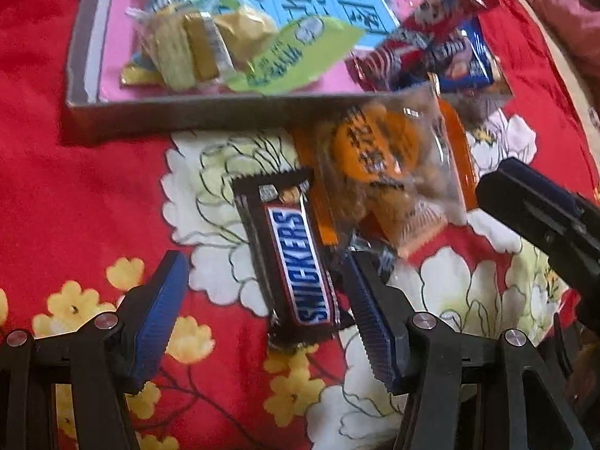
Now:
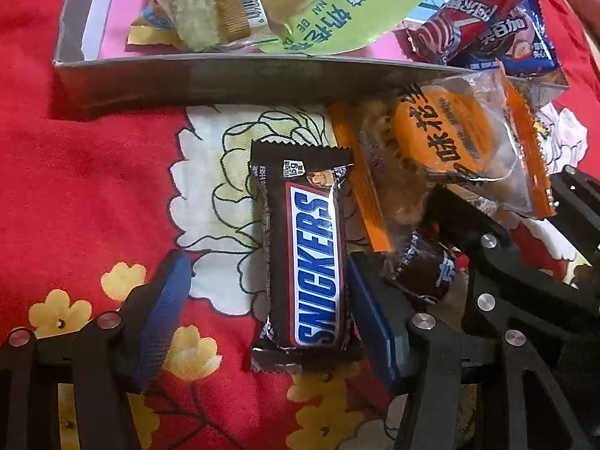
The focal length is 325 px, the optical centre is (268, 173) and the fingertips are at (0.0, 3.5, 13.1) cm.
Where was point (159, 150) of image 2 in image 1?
[151, 168]
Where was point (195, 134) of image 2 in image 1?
[179, 154]
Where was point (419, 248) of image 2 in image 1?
[361, 245]
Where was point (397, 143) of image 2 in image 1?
[336, 158]
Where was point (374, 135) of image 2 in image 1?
[324, 150]
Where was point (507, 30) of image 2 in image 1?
[446, 52]
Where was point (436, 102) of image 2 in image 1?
[374, 120]
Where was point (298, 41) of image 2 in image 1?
[259, 77]
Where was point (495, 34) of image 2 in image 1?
[435, 57]
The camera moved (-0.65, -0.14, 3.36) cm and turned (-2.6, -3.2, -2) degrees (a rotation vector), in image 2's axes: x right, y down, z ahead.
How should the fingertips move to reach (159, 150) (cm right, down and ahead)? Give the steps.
In image 1: (151, 168)
Lens distortion: too large to triangulate
Depth by eye ≈ 11.6 cm
Right of the camera ≈ -4.1 cm
Down from the camera ≈ -0.9 cm
From the fingertips = (right, down, depth) - fingertips = (-4.1, -0.9, 11.6) - (0.0, 3.5, 13.1) = (-4.1, -4.4, -1.5) cm
Between the fingers? no
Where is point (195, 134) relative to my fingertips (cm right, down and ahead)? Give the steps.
In image 1: (179, 154)
Lens distortion: small
With the camera's turn undone = (179, 154) rotated by (2.6, 3.2, 2) degrees = (199, 137)
Shift in x = 199 - 195 = 4 px, too small to triangulate
Depth by eye ≈ 12.0 cm
Right of the camera = (x - centre x) · depth / focal length = (195 - 268) · 12.0 / 325 = -2.7 cm
Down from the camera = (y - centre y) · depth / focal length = (134 - 173) · 12.0 / 325 = -1.4 cm
From the fingertips = (right, down, depth) - fingertips = (-2.7, -1.4, 12.0) - (0.0, 3.5, 13.1) = (-2.7, -4.9, -1.1) cm
Between the fingers? no
